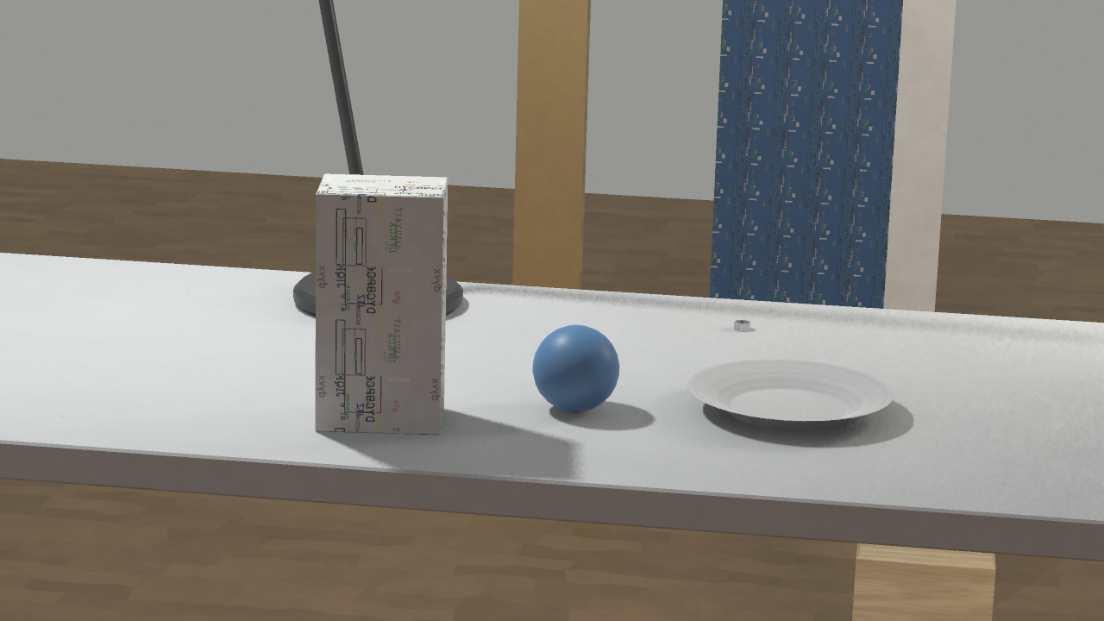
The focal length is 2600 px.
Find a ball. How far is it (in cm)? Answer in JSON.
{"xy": [575, 368], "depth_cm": 196.1}
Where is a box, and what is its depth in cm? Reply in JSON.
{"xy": [380, 304], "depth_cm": 190.9}
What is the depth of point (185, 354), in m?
2.116
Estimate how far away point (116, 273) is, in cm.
235.3
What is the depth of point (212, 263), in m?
5.921
